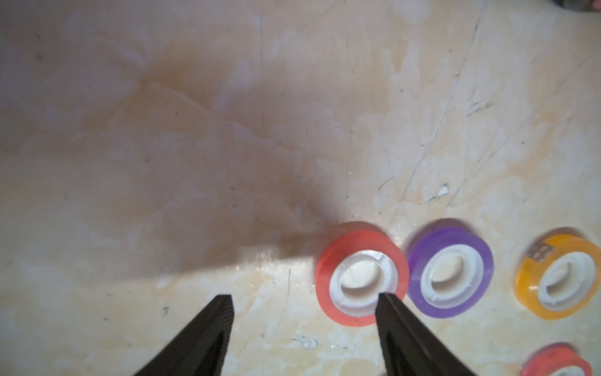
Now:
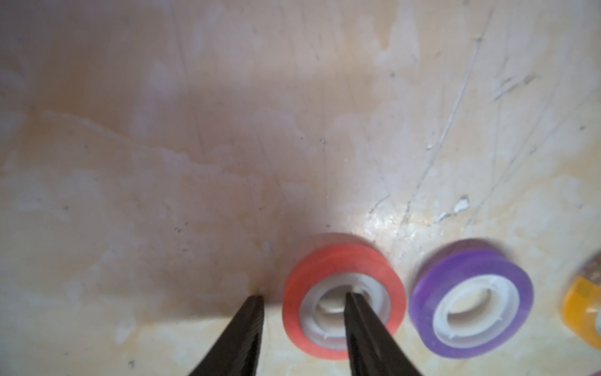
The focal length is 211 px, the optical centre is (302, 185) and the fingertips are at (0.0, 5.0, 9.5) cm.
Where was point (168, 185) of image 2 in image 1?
[232, 151]
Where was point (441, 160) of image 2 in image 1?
[431, 154]
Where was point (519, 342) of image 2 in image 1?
[484, 313]
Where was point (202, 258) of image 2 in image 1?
[246, 214]
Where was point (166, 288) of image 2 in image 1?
[212, 239]
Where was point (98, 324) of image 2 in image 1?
[147, 267]
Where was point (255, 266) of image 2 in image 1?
[287, 225]
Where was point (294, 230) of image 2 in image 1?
[321, 197]
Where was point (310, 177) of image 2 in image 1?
[338, 156]
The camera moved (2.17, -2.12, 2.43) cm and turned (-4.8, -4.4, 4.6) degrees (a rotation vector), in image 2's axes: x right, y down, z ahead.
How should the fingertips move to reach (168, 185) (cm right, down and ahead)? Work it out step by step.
In image 1: (232, 151)
Lens distortion: small
Corrected for the turn = (232, 151) rotated by (4.8, 4.4, -4.6) degrees = (245, 139)
Shift in x = 245 − 168 = 77 px
Pixels from centre = 245 − 302 = -57 px
Depth = (focal length × move right − pixels from centre × move ahead) ÷ shift = (211 × 2.17 − (-57) × 2.43) ÷ 77 = (457.87 − (-138.51)) ÷ 77 = 596.38 ÷ 77 = 7.7 cm
Right of the camera = (x − centre x) × depth ÷ focal length = (168 − 302) × 7.7 ÷ 211 = -4.9 cm
Down from the camera = (y − centre y) × depth ÷ focal length = (185 − 185) × 7.7 ÷ 211 = 0.0 cm
Offset = (right, down, depth) − fingertips = (-4.9, 0.0, 7.7) − (0.0, 5.0, 9.5) = (-4.9, -5.0, -1.8) cm
Between the fingers? no
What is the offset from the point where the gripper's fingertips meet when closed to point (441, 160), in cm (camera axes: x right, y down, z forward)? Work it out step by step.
In image 1: (431, 154)
Lens distortion: small
Corrected for the turn = (431, 154) rotated by (4.8, 4.4, -4.6) degrees = (453, 122)
Shift in y = 122 − 160 = -38 px
Pixels from centre = 122 − 185 = -63 px
Depth = (focal length × move down − pixels from centre × move ahead) ÷ shift = (211 × (-2.12) − (-63) × 2.43) ÷ (-38) = (-447.32 − (-153.09)) ÷ (-38) = -294.23 ÷ (-38) = 7.7 cm
Right of the camera = (x − centre x) × depth ÷ focal length = (441 − 302) × 7.7 ÷ 211 = 5.1 cm
Down from the camera = (y − centre y) × depth ÷ focal length = (160 − 185) × 7.7 ÷ 211 = -0.9 cm
Offset = (right, down, depth) − fingertips = (5.1, -0.9, 7.7) − (0.0, 5.0, 9.5) = (5.1, -5.9, -1.8) cm
Between the fingers? no
